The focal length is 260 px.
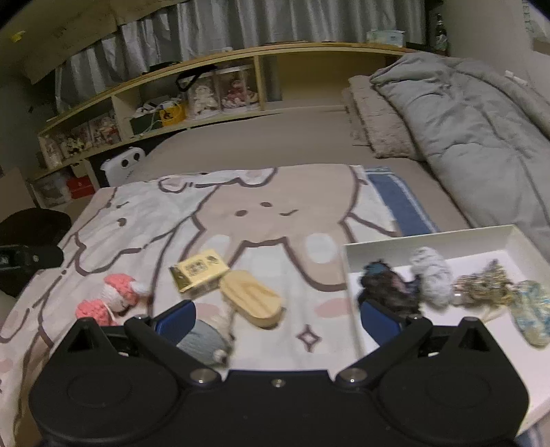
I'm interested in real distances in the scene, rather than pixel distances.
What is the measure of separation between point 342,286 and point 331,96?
1.14m

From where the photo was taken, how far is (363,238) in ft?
1.24

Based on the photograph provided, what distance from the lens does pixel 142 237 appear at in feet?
1.43

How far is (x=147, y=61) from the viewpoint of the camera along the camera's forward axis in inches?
40.70

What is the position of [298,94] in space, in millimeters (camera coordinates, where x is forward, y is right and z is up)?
(1147, 88, 725)

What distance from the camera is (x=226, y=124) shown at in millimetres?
961

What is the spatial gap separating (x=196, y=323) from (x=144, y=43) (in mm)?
1538

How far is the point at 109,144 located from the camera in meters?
1.04

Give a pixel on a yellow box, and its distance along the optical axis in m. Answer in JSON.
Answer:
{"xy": [201, 272], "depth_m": 0.327}

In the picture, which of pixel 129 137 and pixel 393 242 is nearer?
pixel 393 242

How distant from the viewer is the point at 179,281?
31.6 centimetres

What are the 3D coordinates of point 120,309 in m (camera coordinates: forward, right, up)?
(0.293, -0.223, -0.099)

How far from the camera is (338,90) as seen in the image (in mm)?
1110

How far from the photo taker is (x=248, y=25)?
37.03 inches

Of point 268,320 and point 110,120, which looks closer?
point 268,320

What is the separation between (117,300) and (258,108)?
984 millimetres

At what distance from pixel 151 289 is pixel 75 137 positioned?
1473 mm

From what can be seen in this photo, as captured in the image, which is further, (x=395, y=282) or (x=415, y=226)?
(x=415, y=226)
